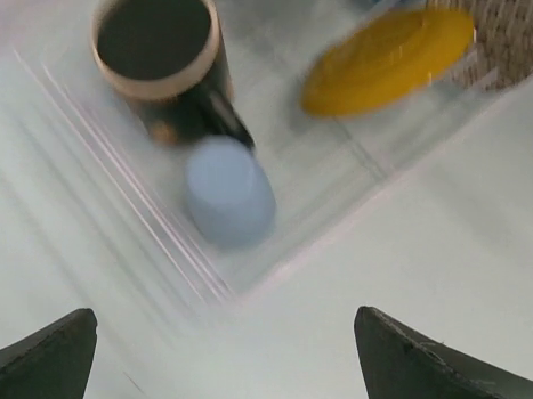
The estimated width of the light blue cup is 6.3 cm.
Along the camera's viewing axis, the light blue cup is 32.7 cm out.
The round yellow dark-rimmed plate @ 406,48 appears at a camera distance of 34.7 cm.
